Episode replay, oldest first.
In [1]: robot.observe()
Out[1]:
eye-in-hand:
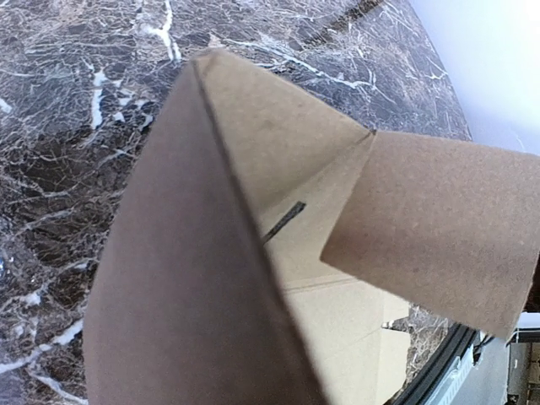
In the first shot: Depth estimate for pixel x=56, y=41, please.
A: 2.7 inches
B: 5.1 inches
B

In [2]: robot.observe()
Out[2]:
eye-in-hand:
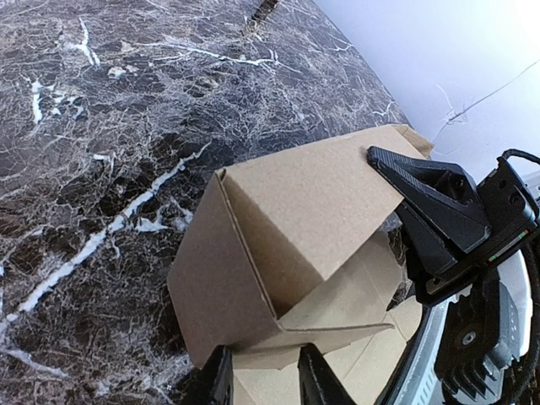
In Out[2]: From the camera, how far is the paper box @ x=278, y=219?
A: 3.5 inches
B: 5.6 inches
A

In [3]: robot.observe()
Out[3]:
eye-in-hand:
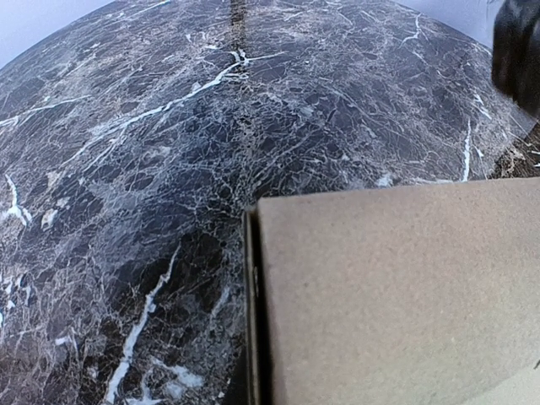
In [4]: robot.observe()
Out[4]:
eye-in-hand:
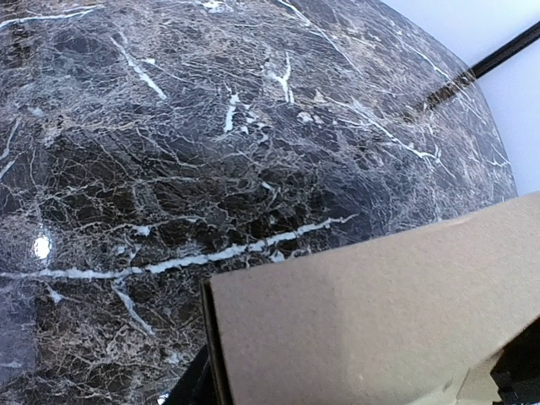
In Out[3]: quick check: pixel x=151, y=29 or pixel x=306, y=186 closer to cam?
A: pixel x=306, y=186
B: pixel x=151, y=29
A

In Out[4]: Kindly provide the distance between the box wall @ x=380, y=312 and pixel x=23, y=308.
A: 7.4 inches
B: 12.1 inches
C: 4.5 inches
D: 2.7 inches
A

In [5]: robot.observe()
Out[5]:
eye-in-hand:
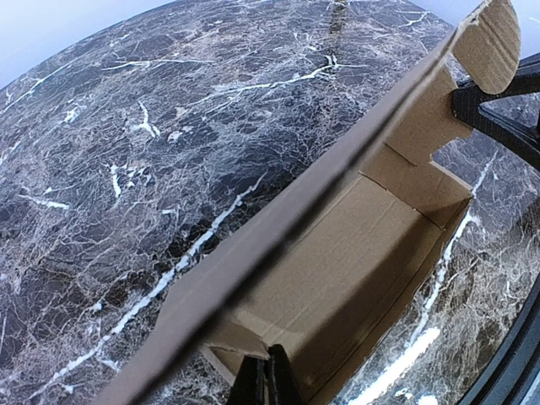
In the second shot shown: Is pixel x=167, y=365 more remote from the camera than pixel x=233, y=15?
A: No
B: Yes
A

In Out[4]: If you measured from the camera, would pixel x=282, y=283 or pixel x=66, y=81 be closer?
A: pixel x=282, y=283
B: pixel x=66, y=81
A

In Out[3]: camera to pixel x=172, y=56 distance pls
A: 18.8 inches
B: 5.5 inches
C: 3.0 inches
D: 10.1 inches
D

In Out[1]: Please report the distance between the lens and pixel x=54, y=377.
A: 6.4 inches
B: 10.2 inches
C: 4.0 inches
C

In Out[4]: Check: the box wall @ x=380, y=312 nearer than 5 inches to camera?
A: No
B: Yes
B

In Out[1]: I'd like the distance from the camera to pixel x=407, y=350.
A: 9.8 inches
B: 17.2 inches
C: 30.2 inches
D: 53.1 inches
A

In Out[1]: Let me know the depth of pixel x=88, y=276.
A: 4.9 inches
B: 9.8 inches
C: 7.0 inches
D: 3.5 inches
A

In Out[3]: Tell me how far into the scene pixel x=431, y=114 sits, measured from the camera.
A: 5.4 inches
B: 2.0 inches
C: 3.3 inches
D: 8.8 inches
D

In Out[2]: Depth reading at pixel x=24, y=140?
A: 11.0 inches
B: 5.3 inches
B

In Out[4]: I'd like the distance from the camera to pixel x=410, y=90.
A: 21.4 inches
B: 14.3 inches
B

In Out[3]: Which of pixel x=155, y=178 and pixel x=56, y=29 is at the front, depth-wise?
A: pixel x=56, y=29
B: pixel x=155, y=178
B

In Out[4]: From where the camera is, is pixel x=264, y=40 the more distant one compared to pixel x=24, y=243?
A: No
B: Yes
B

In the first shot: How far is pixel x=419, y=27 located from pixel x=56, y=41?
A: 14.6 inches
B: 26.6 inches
B

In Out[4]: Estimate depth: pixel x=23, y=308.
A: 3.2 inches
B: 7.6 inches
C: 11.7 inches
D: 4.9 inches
D

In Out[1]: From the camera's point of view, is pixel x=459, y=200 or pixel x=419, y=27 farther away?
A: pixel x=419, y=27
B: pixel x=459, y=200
A

